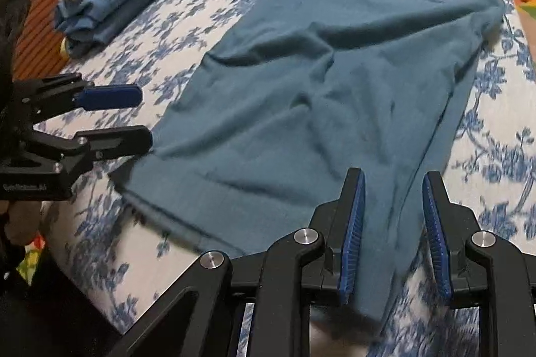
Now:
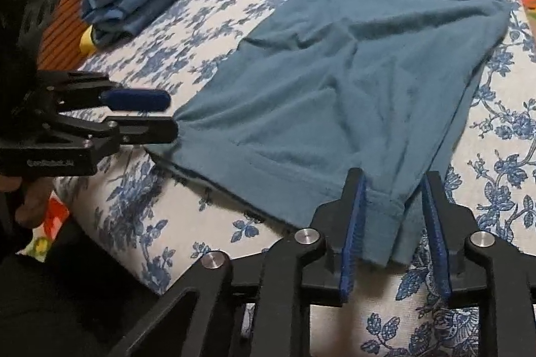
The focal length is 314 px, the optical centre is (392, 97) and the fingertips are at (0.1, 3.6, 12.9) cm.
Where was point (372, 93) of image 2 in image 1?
[350, 108]
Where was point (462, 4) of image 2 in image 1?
[447, 6]
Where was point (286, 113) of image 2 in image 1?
[255, 137]
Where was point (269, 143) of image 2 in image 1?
[237, 172]
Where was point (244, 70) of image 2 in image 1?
[208, 88]
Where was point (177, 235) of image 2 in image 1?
[138, 282]
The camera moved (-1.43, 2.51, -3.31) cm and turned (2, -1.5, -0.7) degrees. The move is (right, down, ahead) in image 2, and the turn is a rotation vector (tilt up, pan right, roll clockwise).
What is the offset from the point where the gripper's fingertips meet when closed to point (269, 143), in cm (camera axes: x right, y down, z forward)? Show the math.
Same point in image 1: (237, 172)
Lens distortion: too large to triangulate
Depth ≈ 18.5 cm
Right of the camera ≈ -7.7 cm
Down from the camera ≈ 2.9 cm
From the fingertips = (right, down, depth) - fingertips = (-7.7, 2.9, 18.5) - (0.1, 3.6, 12.9) = (-7.8, -0.7, 5.6) cm
Between the fingers? no
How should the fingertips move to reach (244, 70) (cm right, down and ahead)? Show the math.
Same point in image 1: (208, 88)
Lens distortion: too large to triangulate
Depth ≈ 24.0 cm
Right of the camera ≈ -12.3 cm
Down from the camera ≈ -2.2 cm
From the fingertips = (right, down, depth) - fingertips = (-12.3, -2.2, 24.0) - (0.1, 3.6, 12.9) = (-12.4, -5.8, 11.1) cm
Between the fingers? no
